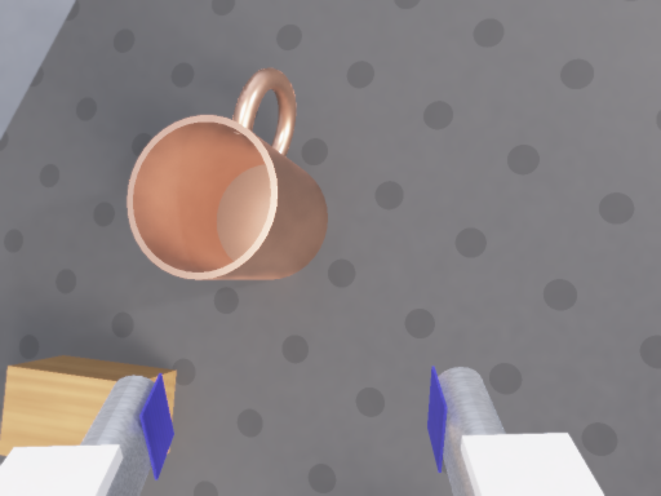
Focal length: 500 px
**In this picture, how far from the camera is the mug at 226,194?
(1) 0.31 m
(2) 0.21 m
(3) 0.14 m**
1

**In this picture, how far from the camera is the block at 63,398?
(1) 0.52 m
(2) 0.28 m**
2

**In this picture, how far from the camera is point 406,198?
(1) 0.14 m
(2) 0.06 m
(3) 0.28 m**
3

